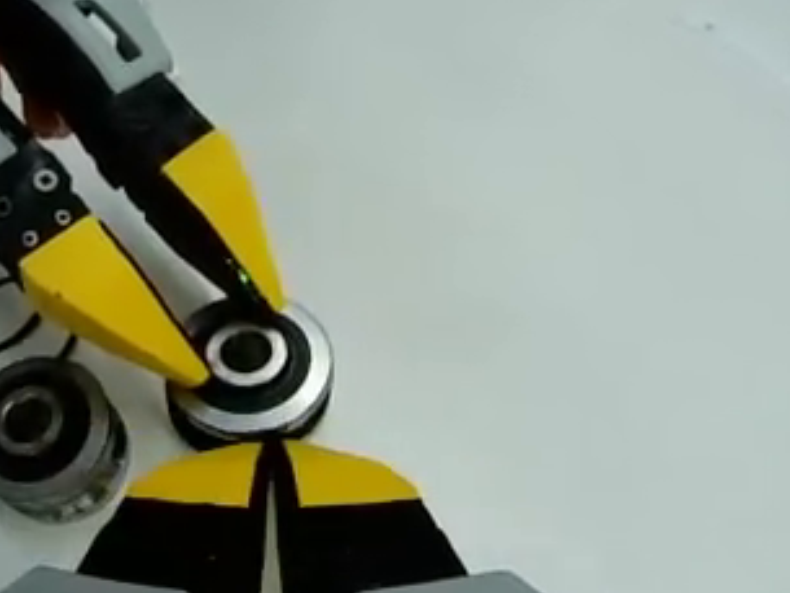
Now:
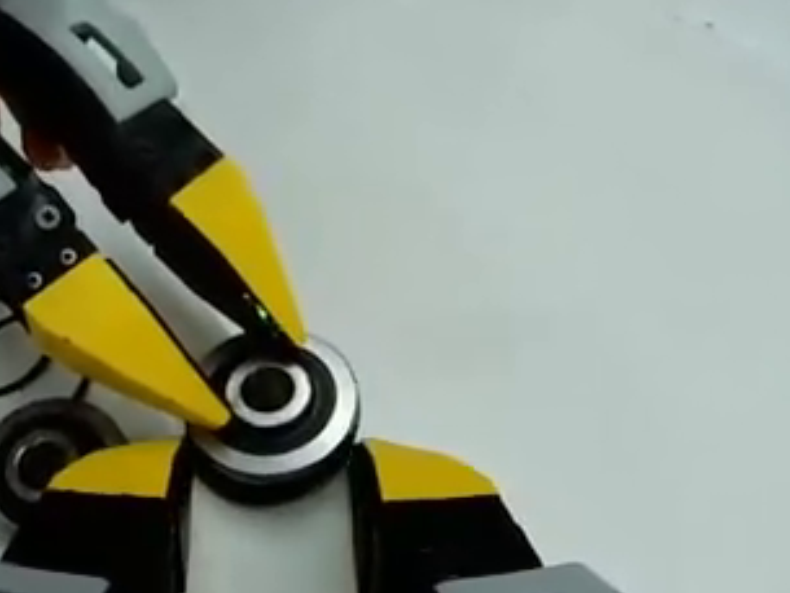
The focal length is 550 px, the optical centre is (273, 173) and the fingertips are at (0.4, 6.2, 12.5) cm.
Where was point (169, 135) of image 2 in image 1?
[163, 108]
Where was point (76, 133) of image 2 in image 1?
[74, 102]
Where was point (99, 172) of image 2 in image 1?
[95, 140]
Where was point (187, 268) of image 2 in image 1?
[175, 233]
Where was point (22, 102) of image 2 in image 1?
[23, 71]
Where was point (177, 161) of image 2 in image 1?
[169, 132]
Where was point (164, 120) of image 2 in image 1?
[159, 93]
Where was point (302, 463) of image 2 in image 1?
[274, 423]
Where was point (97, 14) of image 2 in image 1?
out of view
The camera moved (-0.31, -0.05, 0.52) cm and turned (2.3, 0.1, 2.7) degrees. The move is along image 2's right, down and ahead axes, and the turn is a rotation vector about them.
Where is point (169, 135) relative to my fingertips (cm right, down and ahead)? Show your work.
Same point in image 1: (163, 108)
Lens distortion: small
With the camera's turn undone = (163, 108) rotated by (-2.3, -0.1, -2.7) degrees = (160, 136)
Parallax in x = 160 − 169 = -9 px, too small to triangulate
Depth by eye ≈ 13.4 cm
Right of the camera = (x − centre x) × depth / focal length = (169 − 273) × 13.4 / 550 = -2.5 cm
Down from the camera = (y − centre y) × depth / focal length = (135 − 173) × 13.4 / 550 = -0.9 cm
From the fingertips = (right, down, depth) − fingertips = (-2.5, -0.9, 13.4) − (0.4, 6.2, 12.5) = (-2.9, -7.1, 0.9) cm
Between the fingers? no
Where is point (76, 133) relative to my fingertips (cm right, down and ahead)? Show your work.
Same point in image 1: (74, 102)
Lens distortion: small
With the camera's turn undone = (74, 102) rotated by (-2.3, -0.1, -2.7) degrees = (71, 134)
Parallax in x = 71 − 76 = -5 px, too small to triangulate
Depth by eye ≈ 14.1 cm
Right of the camera ≈ -5.3 cm
Down from the camera ≈ -1.1 cm
From the fingertips = (right, down, depth) − fingertips = (-5.3, -1.1, 14.1) − (0.4, 6.2, 12.5) = (-5.7, -7.3, 1.6) cm
Between the fingers? no
